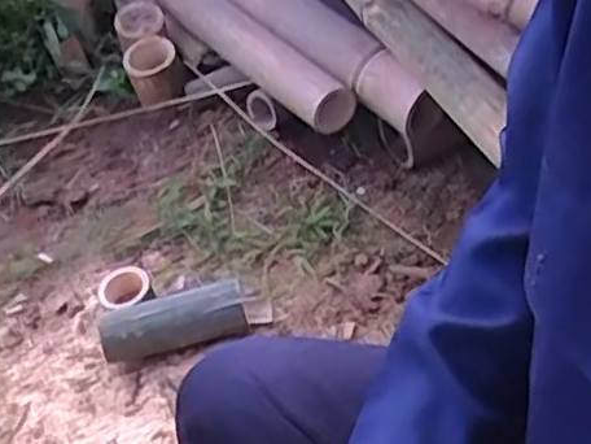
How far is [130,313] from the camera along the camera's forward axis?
91.2 centimetres

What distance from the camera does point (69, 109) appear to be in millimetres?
1240

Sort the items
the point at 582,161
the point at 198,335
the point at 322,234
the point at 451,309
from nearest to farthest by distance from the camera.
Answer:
1. the point at 582,161
2. the point at 451,309
3. the point at 198,335
4. the point at 322,234

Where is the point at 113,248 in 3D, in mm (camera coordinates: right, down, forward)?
(-238, 35, 1062)

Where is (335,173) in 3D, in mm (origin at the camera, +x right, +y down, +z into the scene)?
(54, -66, 1102)

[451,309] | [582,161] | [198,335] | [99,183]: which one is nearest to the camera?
[582,161]

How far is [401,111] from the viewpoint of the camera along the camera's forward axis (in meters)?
0.998

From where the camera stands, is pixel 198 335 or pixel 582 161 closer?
pixel 582 161

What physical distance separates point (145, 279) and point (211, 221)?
0.133 m

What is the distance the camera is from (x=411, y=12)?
3.161ft

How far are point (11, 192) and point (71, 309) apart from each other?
258 mm

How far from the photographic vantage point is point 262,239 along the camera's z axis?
1039mm

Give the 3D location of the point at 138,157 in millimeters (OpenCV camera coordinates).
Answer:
(-230, -94, 1186)

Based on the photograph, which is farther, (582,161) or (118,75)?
(118,75)

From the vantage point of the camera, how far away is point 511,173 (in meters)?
0.428

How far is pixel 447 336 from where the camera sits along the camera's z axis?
407 millimetres

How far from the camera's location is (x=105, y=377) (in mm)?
927

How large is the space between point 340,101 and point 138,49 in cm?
34.6

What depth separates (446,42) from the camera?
0.914m

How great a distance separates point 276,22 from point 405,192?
29.8 centimetres

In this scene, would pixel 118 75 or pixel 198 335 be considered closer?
pixel 198 335

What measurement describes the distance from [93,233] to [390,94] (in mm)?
434

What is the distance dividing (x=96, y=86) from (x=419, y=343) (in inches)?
36.17
